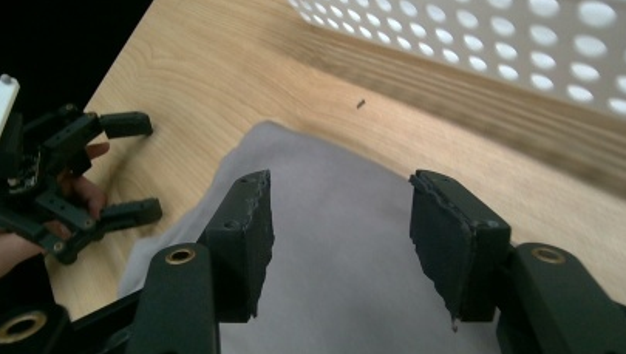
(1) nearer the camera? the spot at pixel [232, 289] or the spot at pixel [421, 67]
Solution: the spot at pixel [232, 289]
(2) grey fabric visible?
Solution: Yes.
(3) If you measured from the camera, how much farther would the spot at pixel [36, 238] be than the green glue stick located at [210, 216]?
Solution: There isn't a green glue stick in this view.
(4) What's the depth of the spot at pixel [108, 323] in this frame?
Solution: I'd estimate 2.4 in.
